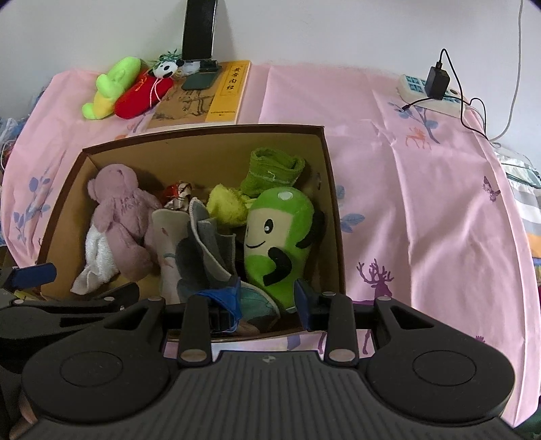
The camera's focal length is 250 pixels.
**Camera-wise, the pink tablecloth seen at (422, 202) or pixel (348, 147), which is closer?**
The pink tablecloth seen at (422, 202)

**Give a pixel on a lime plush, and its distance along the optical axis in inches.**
(108, 88), 17 inches

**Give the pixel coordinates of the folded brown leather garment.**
No folded brown leather garment in view

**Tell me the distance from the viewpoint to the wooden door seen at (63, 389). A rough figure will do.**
Wooden door not found

